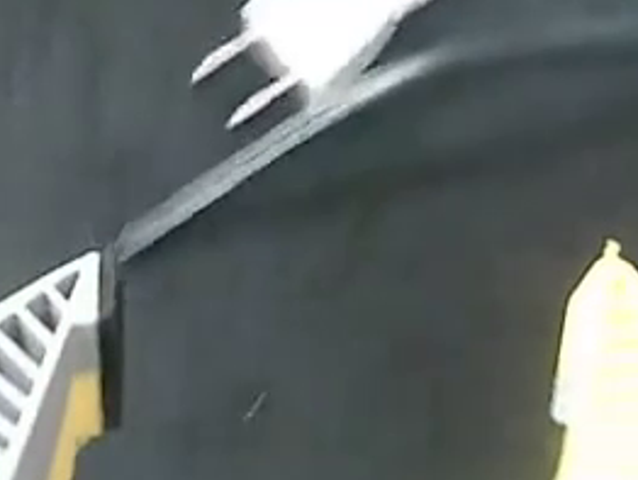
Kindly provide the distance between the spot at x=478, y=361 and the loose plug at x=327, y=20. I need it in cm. Approximately 6.3 centimeters.
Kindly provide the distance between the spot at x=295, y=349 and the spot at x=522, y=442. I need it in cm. Approximately 3.6 centimeters.
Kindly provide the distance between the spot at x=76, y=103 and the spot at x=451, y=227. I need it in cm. Approximately 7.3 centimeters.
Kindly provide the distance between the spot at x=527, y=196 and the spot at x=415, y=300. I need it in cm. Approximately 2.6 centimeters.
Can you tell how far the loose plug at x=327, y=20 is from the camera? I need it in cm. 19.6 centimeters from the camera.
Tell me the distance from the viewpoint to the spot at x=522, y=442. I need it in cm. Roughly 17.5 centimeters from the viewpoint.
